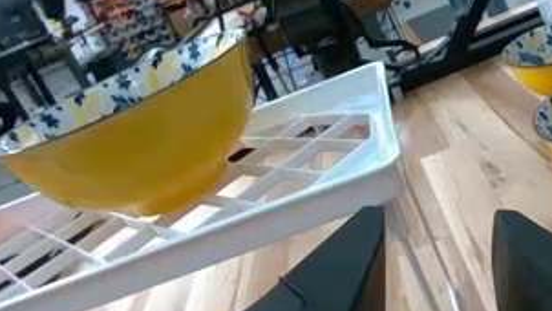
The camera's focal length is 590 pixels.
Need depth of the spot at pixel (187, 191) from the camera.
about 27.4 centimeters
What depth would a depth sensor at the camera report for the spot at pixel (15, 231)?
about 37.8 centimeters
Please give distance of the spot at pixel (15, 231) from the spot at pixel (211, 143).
about 17.0 centimeters
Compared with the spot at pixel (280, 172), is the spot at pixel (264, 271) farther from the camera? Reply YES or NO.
YES
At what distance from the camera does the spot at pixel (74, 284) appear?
about 24.7 centimeters
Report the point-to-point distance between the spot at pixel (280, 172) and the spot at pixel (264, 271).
about 27.8 centimeters
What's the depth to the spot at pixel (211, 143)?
about 26.8 centimeters
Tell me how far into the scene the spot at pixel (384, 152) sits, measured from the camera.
about 22.0 centimeters
